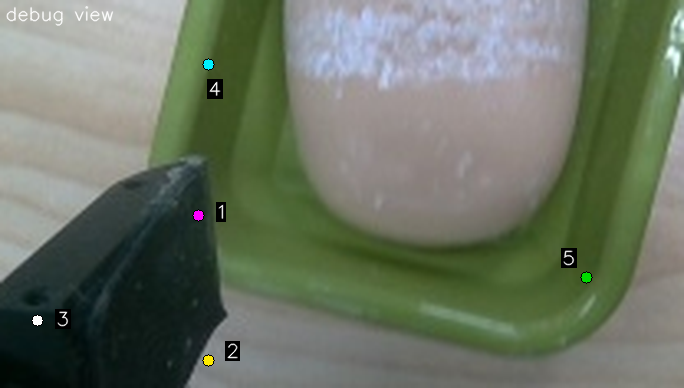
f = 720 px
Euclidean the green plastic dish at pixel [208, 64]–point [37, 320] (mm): 76
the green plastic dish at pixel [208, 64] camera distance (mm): 136
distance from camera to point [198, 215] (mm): 97
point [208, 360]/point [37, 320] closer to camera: point [37, 320]
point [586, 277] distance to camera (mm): 136
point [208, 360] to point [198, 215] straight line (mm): 94
